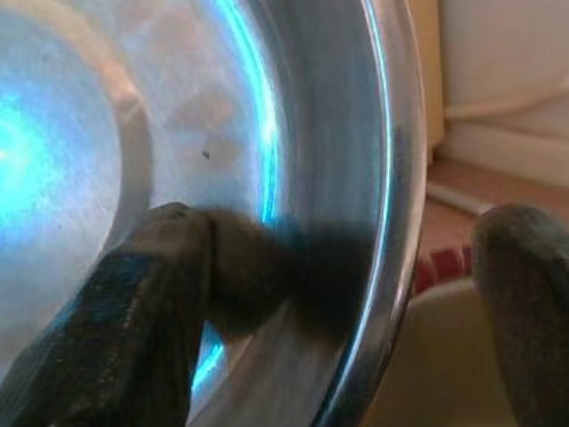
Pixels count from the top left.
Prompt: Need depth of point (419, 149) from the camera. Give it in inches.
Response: Estimated at 3.3 inches.

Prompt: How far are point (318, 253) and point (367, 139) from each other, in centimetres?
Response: Close to 2.4 centimetres.

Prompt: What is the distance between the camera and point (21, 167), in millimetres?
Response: I'd say 120 millimetres.

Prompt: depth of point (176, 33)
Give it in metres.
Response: Around 0.119 metres.

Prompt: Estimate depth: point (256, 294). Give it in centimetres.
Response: Maybe 10.0 centimetres.

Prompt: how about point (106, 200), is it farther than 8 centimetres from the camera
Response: Yes

